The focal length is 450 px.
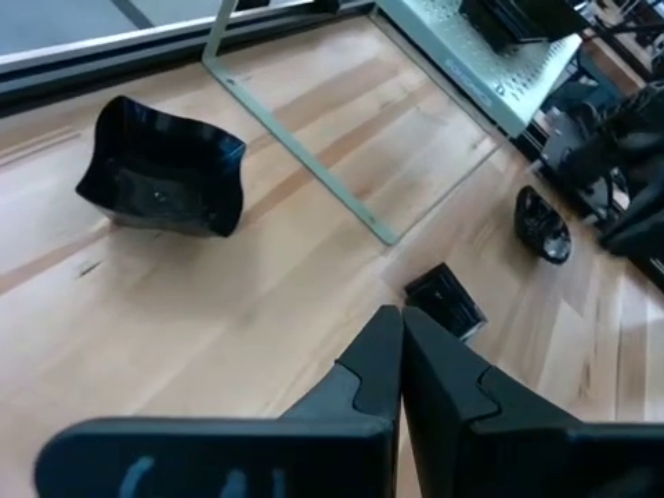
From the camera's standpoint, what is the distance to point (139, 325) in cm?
25.5

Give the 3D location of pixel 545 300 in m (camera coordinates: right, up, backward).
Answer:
(0.226, -0.055, -0.458)

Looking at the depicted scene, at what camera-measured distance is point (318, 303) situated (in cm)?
31.9

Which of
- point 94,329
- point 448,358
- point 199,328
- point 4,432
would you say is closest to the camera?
point 448,358

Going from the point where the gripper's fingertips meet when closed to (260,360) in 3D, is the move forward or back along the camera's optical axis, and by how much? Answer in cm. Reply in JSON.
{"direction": "forward", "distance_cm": 16.9}

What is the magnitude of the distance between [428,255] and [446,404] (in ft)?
1.13

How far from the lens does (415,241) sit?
406 mm

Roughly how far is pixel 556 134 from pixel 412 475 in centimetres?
56.5

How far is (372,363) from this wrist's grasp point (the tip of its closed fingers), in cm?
3.7

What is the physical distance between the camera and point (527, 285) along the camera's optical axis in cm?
45.5

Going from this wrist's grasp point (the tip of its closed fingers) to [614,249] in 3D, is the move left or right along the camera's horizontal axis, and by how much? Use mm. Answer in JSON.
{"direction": "right", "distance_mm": 181}

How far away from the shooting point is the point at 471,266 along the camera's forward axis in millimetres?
426

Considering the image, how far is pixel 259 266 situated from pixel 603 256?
492 millimetres

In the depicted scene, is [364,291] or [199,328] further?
[364,291]

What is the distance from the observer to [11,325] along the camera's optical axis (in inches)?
8.96

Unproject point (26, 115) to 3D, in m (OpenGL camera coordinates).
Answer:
(-0.188, 0.082, -0.290)

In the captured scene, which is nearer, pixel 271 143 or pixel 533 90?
pixel 533 90

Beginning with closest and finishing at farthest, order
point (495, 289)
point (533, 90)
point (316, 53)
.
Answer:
point (533, 90), point (495, 289), point (316, 53)

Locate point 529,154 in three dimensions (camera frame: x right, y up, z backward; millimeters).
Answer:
(280, 135, -617)

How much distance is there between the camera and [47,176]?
0.28 meters

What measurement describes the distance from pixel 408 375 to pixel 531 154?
0.61 m

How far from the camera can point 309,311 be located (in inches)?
12.27

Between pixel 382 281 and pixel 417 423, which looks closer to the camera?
pixel 417 423

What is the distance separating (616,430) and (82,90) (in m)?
0.36

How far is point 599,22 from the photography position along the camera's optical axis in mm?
1436

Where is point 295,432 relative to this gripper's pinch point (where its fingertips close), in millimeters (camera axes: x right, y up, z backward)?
(-21, 6, 74)

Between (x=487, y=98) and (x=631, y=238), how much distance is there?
0.14m
